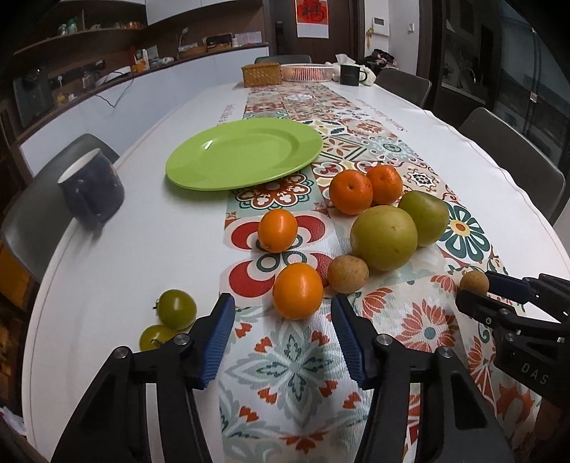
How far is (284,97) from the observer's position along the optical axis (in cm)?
54.2

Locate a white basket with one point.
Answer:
[305, 72]

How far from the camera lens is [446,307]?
0.436 ft

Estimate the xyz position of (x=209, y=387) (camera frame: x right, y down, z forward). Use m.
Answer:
(-0.047, 0.093, 0.112)

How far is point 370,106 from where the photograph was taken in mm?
483

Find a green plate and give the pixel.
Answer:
(246, 153)

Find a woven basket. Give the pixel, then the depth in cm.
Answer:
(261, 74), 69.4 cm

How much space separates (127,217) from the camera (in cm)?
22.8

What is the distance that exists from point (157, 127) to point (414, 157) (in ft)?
2.08

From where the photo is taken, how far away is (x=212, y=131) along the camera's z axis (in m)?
0.33

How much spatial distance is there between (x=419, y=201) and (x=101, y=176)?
0.35 m

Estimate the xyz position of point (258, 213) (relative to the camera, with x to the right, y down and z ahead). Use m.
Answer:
(-0.023, -0.028, 0.212)

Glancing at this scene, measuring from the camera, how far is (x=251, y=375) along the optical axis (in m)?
0.12

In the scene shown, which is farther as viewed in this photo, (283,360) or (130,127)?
(130,127)

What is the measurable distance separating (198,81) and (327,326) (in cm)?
209.2

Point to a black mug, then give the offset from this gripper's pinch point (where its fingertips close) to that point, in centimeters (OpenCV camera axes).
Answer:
[350,74], offset (28.4, -73.7, 55.4)

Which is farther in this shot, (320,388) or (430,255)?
(430,255)

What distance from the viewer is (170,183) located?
264mm

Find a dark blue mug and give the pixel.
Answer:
[93,192]

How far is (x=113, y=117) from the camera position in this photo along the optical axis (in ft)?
2.54

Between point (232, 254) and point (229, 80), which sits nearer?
point (232, 254)

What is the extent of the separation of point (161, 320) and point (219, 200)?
144 millimetres
